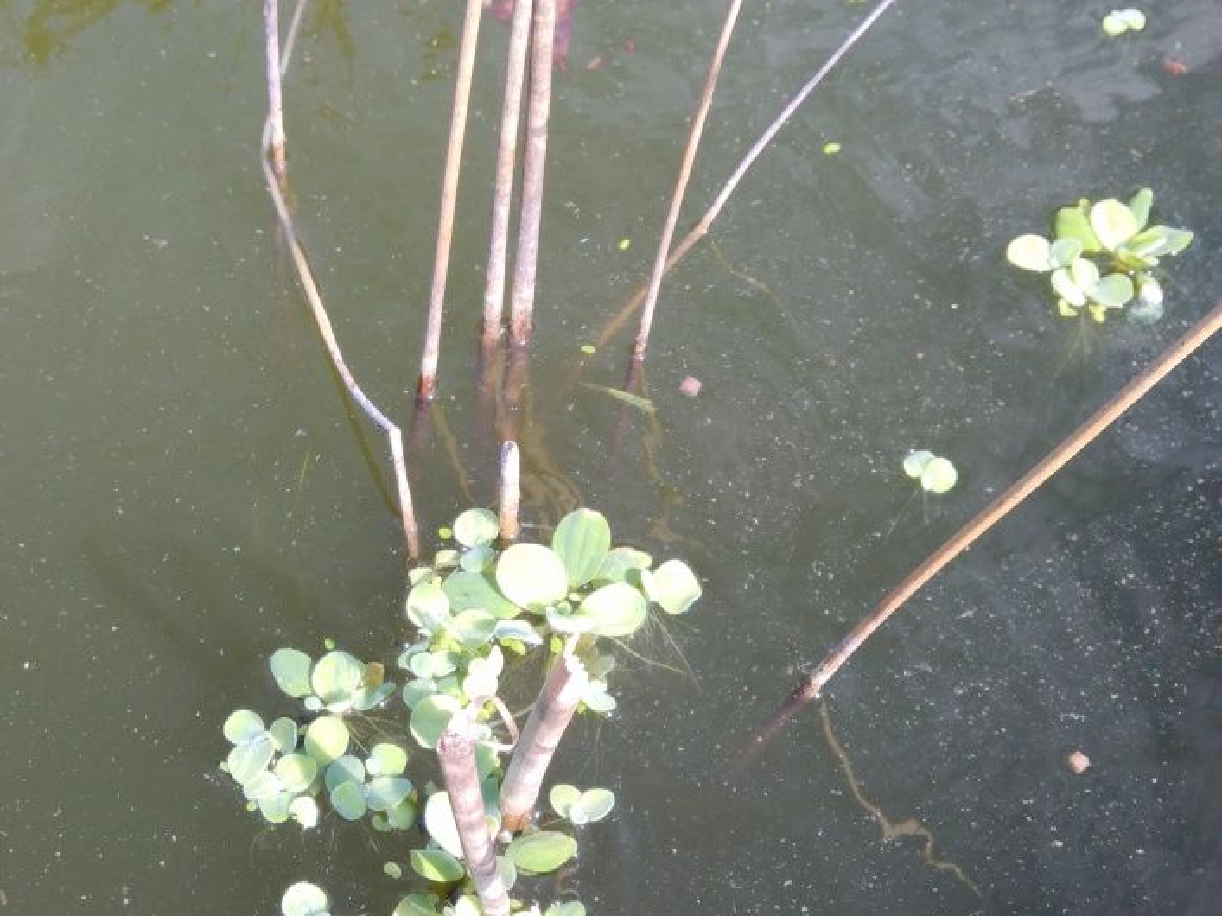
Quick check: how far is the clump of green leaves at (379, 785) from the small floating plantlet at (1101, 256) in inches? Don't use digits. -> Sixteen inches
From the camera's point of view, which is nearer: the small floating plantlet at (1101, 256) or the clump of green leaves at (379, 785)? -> The clump of green leaves
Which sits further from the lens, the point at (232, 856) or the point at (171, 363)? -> The point at (171, 363)
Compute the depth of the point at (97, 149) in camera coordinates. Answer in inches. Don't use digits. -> Thirty inches
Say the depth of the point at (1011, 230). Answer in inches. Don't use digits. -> Thirty-one inches
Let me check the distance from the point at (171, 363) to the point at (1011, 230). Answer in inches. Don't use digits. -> Fourteen inches
